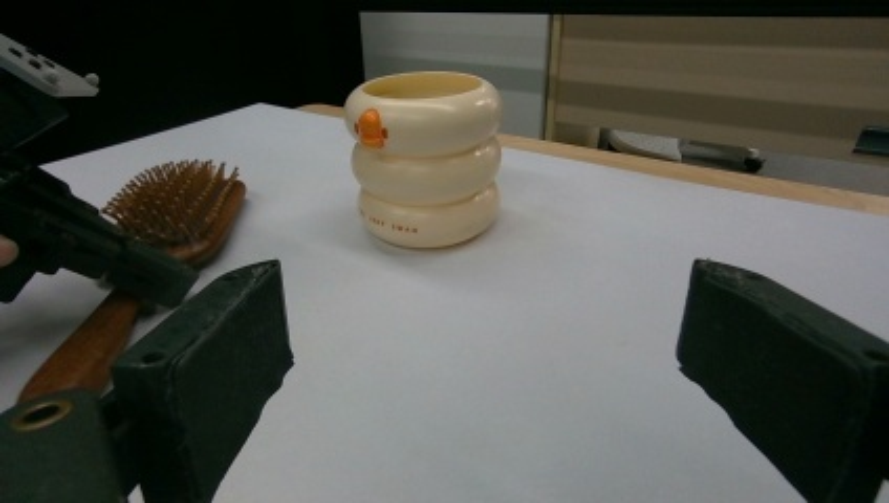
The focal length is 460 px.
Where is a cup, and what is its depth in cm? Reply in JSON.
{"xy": [420, 114], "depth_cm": 26.0}
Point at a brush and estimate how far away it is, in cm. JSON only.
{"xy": [175, 206], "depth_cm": 30.9}
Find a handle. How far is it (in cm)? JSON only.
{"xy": [76, 367], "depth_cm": 20.7}
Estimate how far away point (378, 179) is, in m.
0.28
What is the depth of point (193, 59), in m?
1.36
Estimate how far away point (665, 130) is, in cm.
135.9
